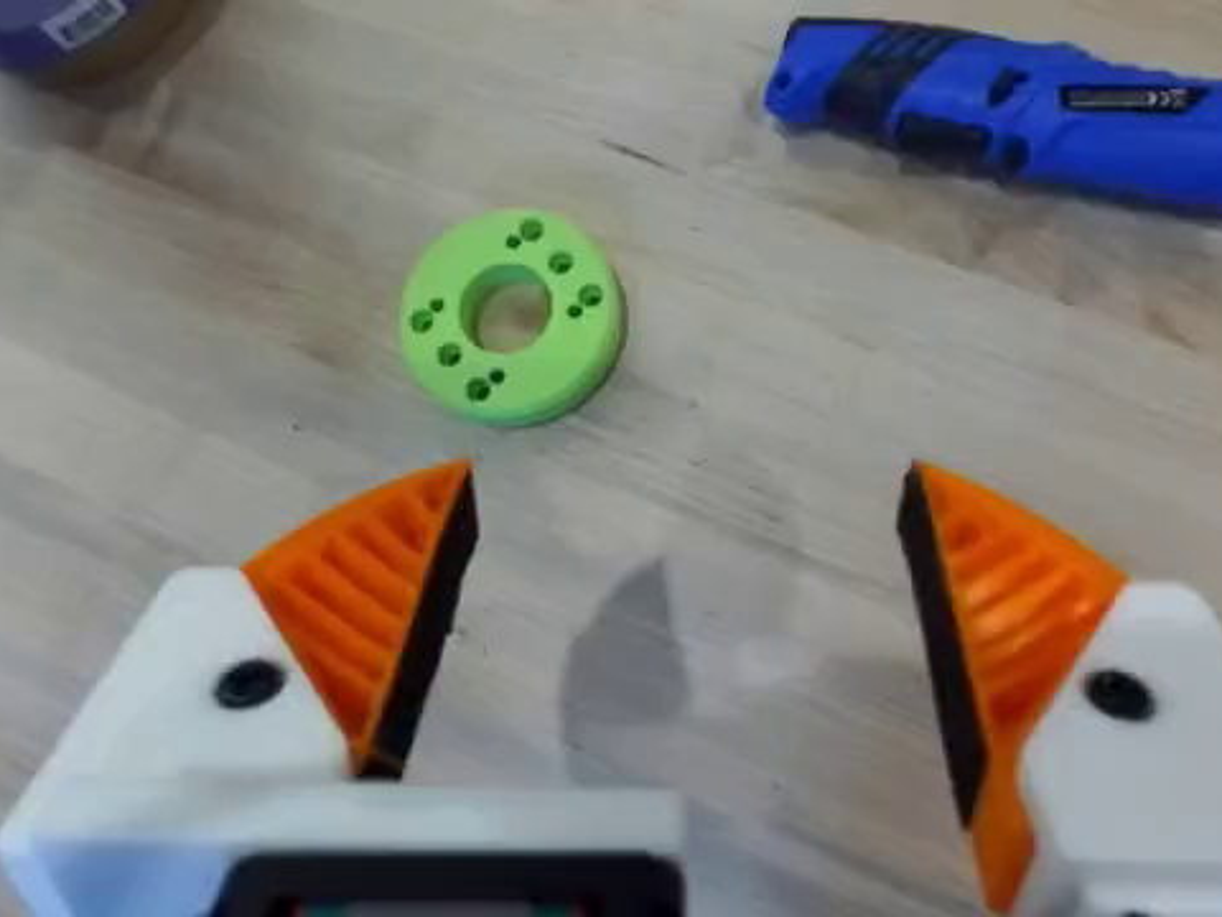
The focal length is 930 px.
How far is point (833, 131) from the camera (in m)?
0.396
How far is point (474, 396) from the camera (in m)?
0.372
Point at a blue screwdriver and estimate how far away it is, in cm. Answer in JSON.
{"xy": [1042, 115], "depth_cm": 34.3}
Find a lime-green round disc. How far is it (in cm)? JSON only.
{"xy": [510, 312], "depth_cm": 39.0}
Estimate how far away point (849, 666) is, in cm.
34.7
